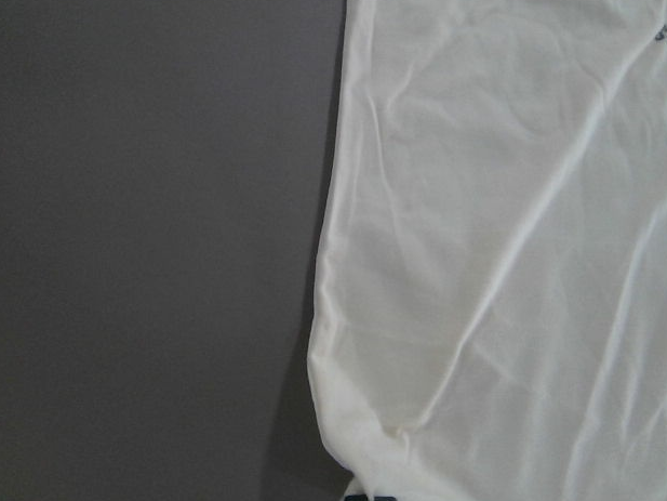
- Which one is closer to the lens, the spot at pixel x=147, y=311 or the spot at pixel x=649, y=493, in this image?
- the spot at pixel x=147, y=311
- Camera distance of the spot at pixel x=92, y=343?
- about 17.5 cm
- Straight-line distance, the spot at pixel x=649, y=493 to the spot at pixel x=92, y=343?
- about 23.9 cm
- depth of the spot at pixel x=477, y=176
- about 21.0 cm
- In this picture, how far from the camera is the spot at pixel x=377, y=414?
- about 19.2 cm
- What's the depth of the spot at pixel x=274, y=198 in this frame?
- about 19.3 cm
